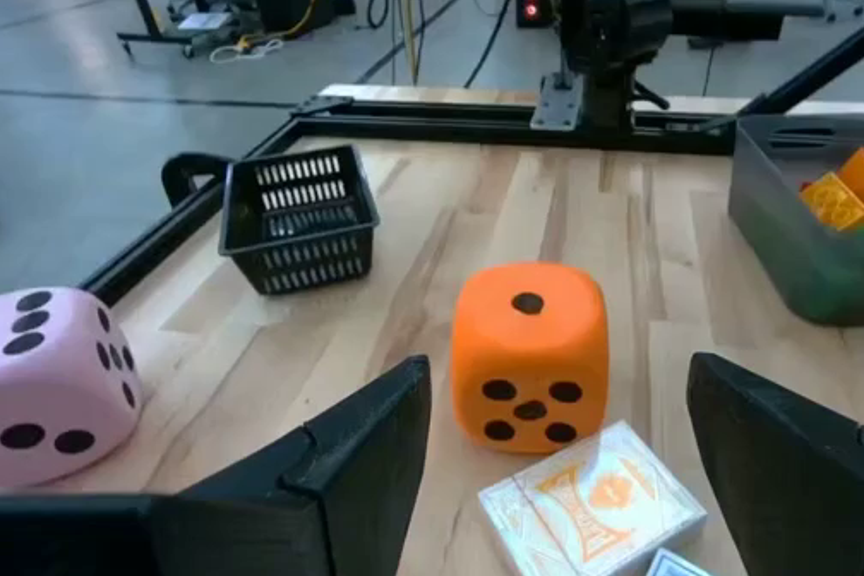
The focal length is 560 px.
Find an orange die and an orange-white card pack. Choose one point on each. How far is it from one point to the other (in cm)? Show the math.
Orange die: pixel (528, 340), depth ~ 27.0 cm
Orange-white card pack: pixel (585, 513), depth ~ 26.5 cm
Gap across the image ~ 8.7 cm
Depth gap = 27.0 - 26.5 = 0.5 cm
Total distance = sqrt(gap across the image**2 + depth gap**2) = sqrt(8.7**2 + 0.5**2) = 8.7 cm
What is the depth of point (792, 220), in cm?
39.1
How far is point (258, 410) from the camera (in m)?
0.341
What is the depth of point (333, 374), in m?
0.364
